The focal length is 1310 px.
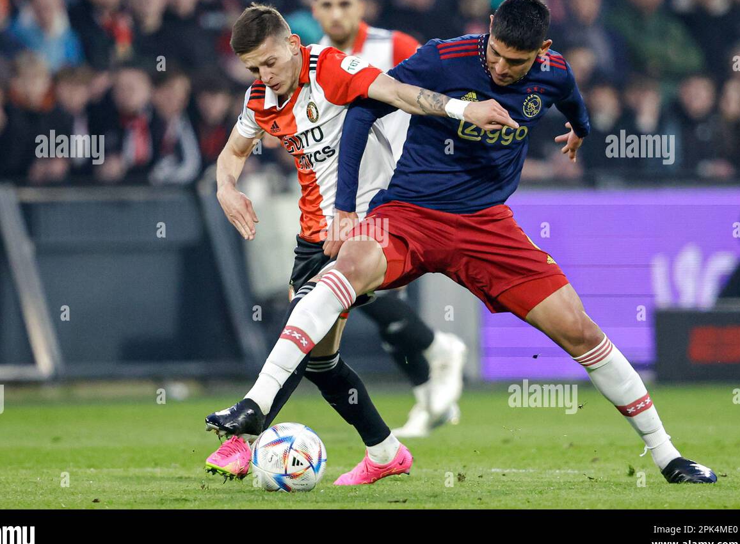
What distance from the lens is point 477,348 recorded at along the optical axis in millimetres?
11628

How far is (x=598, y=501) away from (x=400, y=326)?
2.92 m

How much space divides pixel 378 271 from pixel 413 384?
108 inches

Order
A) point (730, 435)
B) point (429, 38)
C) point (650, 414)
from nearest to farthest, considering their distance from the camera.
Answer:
point (650, 414), point (730, 435), point (429, 38)

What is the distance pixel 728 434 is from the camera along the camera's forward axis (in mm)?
8397

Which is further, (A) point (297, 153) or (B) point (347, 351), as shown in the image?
(B) point (347, 351)

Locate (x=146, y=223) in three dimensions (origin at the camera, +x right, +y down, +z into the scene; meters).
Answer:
(-1.94, -0.42, 11.35)

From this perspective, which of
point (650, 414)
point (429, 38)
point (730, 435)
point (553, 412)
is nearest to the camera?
point (650, 414)

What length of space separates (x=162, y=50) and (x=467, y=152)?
23.8 feet

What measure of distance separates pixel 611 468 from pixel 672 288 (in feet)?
17.1

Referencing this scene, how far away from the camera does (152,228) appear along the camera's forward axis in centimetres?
1135

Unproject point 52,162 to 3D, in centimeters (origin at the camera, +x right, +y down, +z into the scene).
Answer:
(-288, -100, 1186)

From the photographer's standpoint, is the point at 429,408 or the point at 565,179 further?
the point at 565,179

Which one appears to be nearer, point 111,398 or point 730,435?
point 730,435

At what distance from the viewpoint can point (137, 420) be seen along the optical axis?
952 centimetres

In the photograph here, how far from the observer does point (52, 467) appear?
271 inches

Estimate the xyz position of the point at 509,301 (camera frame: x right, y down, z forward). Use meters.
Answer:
(0.64, 0.13, 5.99)

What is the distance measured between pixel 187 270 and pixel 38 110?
6.75ft

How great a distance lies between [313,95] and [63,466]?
7.95 feet

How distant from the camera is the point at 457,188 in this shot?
614cm

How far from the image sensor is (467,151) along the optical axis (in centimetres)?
613

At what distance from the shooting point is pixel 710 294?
38.4ft

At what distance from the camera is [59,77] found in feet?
39.4
